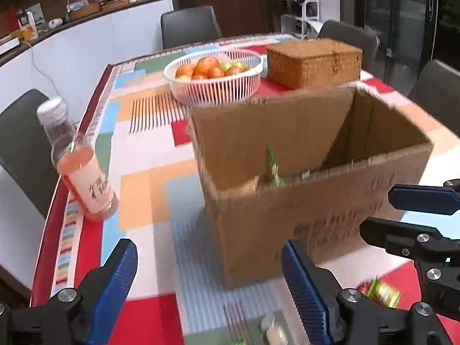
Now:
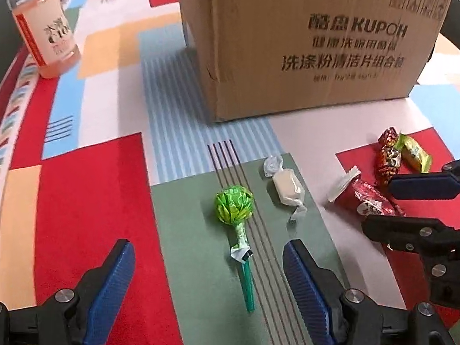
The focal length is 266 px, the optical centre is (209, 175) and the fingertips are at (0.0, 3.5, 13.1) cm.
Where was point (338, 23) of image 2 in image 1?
[318, 224]
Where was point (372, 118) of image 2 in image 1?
[355, 266]
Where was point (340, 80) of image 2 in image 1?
[324, 249]
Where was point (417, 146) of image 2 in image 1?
[387, 289]
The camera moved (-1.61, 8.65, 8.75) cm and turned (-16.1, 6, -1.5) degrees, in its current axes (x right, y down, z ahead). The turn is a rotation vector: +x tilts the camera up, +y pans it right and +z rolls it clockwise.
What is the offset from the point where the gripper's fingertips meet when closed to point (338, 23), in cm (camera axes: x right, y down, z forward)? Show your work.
Same point in image 1: (318, 224)
Lens distortion: too large to triangulate
Depth by eye ≈ 14.5 cm
Right of the camera ≈ 8.9 cm
Down from the camera ≈ -10.4 cm
Offset = (right, down, depth) − fingertips = (8.9, -10.4, 14.5) − (0.0, 3.5, 13.1) = (8.9, -13.9, 1.4) cm
Between the fingers? no
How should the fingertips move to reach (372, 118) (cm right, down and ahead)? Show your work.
Same point in image 1: (355, 266)
Lens distortion: too large to triangulate
Depth by eye ≈ 21.7 cm
Right of the camera ≈ 15.7 cm
Down from the camera ≈ -5.5 cm
Offset = (right, down, depth) − fingertips = (15.7, -5.5, 21.7) − (0.0, 3.5, 13.1) = (15.7, -9.0, 8.6) cm
Between the fingers? no
